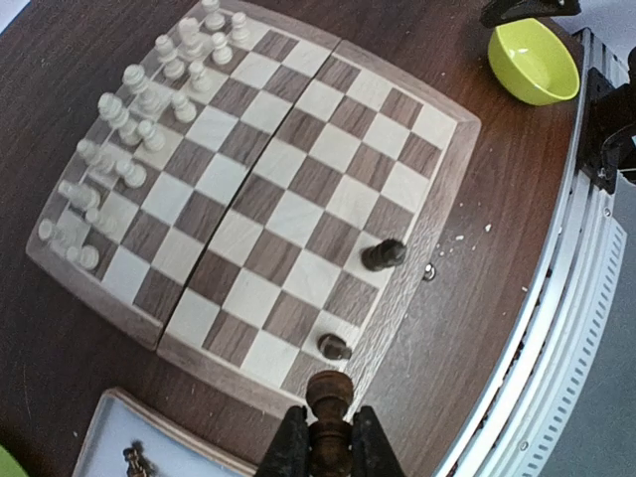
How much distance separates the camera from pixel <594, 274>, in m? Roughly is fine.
It's 0.28 meters away.
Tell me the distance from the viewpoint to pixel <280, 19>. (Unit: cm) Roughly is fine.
It's roughly 25 centimeters from the lens.
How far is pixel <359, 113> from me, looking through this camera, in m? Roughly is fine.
Somewhere near 0.24 meters.
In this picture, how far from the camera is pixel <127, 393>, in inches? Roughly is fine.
8 inches, roughly.
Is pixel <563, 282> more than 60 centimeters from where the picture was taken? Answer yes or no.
No
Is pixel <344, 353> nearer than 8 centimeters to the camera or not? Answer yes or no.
No
